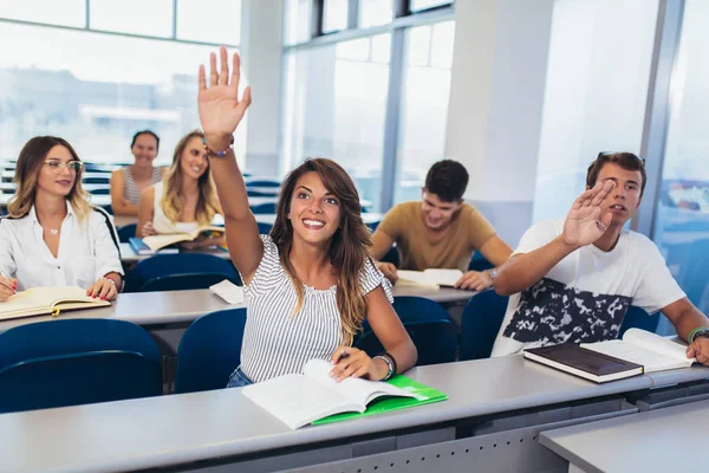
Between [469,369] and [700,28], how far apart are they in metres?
3.02

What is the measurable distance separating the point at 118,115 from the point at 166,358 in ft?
25.4

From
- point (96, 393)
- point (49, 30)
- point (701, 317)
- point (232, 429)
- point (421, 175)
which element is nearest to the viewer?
point (232, 429)

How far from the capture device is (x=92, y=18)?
915cm

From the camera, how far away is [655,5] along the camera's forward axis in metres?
3.96

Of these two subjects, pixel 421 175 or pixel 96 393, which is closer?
pixel 96 393

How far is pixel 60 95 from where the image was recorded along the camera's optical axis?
366 inches

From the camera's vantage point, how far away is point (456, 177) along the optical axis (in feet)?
10.4

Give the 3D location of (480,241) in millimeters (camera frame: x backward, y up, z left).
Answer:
(-3389, -27, -640)

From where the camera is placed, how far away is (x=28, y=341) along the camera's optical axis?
1.82 meters

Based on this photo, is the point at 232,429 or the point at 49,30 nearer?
the point at 232,429

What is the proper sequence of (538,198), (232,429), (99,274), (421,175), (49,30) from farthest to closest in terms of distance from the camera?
(49,30)
(421,175)
(538,198)
(99,274)
(232,429)

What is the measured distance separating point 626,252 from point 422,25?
169 inches

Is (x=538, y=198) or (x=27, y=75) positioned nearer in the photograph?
(x=538, y=198)

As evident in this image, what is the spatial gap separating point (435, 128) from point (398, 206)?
9.23 ft

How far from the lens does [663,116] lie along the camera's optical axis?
13.1ft

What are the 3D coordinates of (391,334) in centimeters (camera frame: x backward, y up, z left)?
(-190, -28, -11)

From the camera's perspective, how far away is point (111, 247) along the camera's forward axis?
283 centimetres

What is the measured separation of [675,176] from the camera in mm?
3967

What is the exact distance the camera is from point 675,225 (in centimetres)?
397

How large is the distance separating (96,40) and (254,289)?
28.0 feet

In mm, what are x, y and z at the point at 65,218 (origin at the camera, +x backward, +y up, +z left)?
(-2791, 77, 1210)

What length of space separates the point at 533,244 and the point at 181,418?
1380 millimetres
